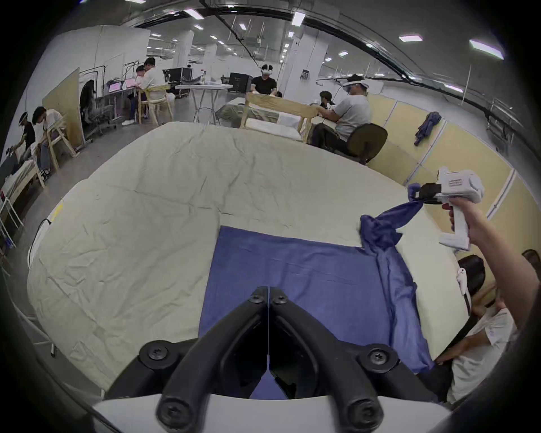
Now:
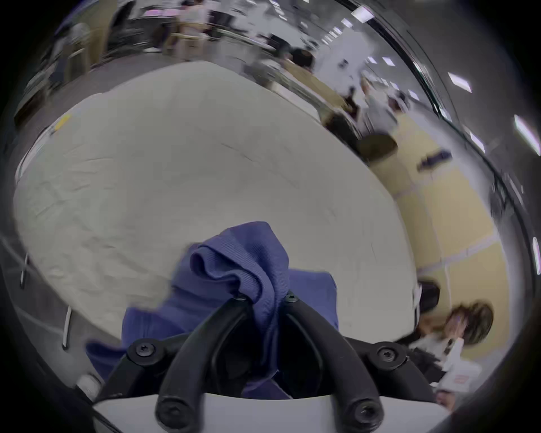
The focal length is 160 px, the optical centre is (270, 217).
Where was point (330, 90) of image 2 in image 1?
[301, 105]
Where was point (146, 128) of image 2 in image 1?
[125, 211]
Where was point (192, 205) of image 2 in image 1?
[182, 284]
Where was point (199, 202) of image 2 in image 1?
[189, 279]
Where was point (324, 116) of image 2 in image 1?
[305, 133]
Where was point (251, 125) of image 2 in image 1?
[230, 173]
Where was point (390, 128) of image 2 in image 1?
[371, 115]
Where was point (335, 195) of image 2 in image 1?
[341, 214]
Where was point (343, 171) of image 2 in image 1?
[342, 183]
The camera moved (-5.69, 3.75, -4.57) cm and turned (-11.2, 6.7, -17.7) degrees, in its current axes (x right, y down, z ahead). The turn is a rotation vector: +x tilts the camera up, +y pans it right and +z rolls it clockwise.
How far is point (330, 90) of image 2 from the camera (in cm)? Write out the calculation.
In image 1: (301, 105)
Lens distortion: too large to triangulate
Depth by eye ~ 78.5 cm
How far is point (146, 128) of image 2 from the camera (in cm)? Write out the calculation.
In image 1: (125, 211)
Lens distortion: too large to triangulate
Depth by eye ~ 27.4 cm
